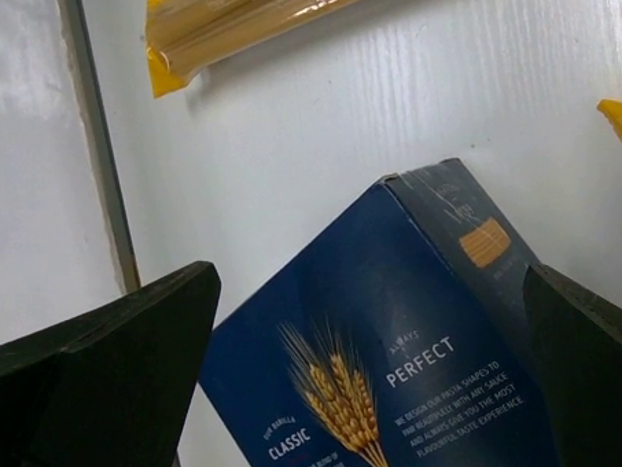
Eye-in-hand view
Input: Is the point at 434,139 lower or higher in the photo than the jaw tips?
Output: Higher.
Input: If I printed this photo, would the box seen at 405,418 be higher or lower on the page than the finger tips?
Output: Lower.
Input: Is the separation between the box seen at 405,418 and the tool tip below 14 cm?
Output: Yes.
